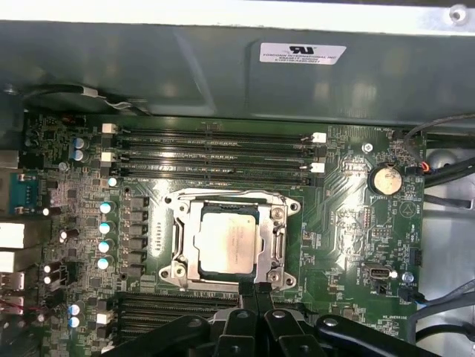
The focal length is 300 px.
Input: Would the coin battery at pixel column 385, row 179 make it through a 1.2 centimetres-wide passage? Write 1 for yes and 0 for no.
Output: 0
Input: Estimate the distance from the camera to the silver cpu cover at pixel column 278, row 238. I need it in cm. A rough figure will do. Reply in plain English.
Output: Depth: 21 centimetres.
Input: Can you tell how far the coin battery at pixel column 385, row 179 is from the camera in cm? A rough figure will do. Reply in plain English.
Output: Around 21 centimetres.
